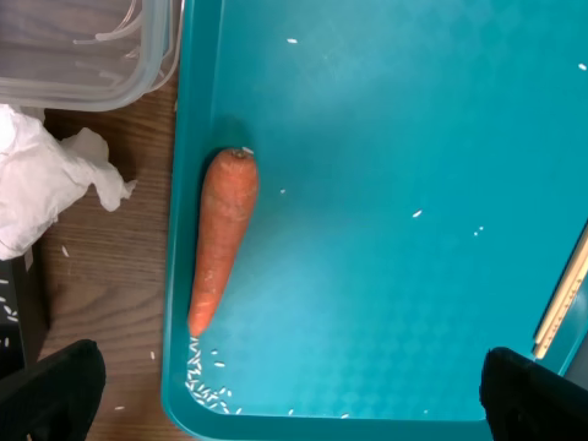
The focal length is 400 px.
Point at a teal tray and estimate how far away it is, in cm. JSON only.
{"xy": [433, 115], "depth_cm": 23.1}
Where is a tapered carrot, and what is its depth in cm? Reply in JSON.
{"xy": [232, 184], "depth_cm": 20.7}
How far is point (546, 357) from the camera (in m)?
0.31
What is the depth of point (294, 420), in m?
0.31
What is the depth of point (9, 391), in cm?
6.7
